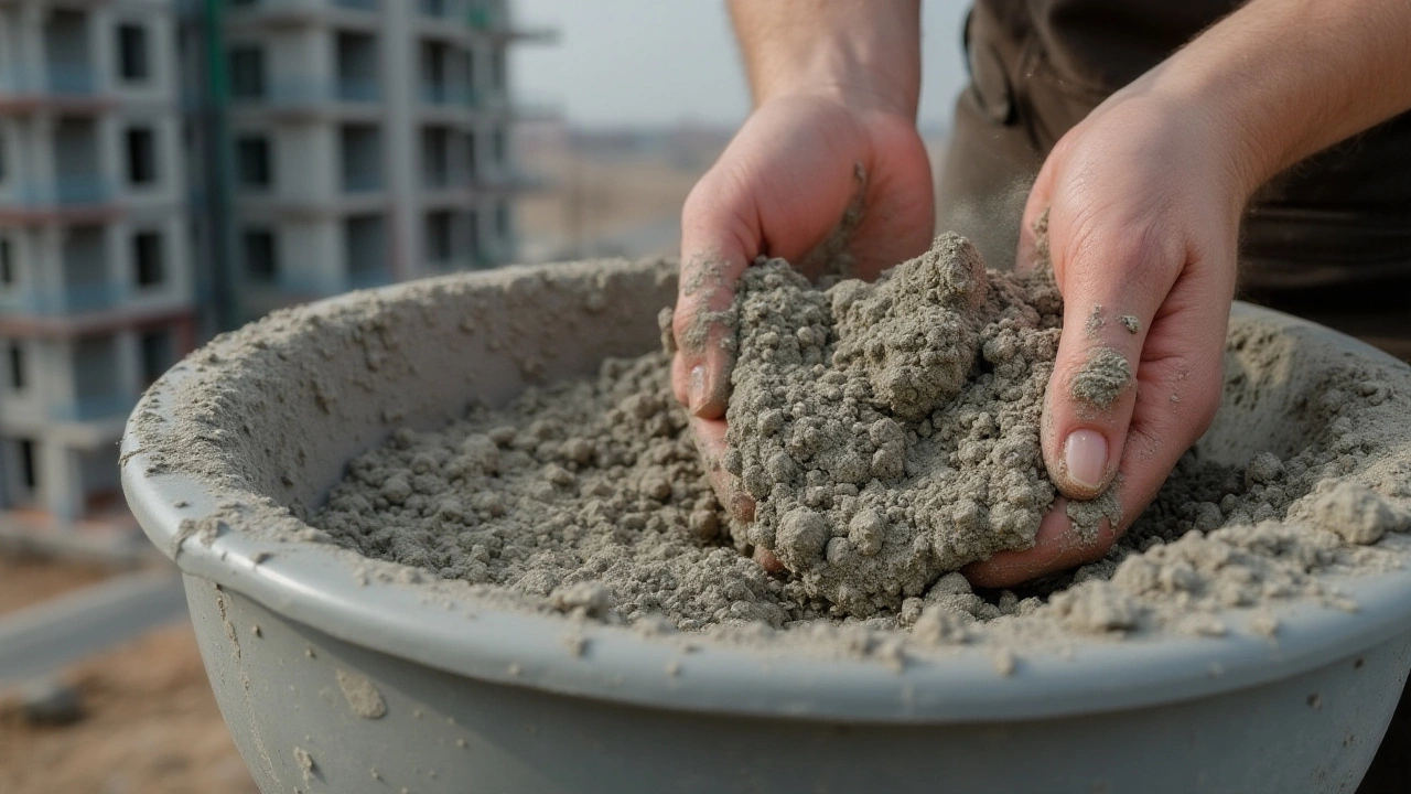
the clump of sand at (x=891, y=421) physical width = 120 mm
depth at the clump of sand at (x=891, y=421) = 512 mm
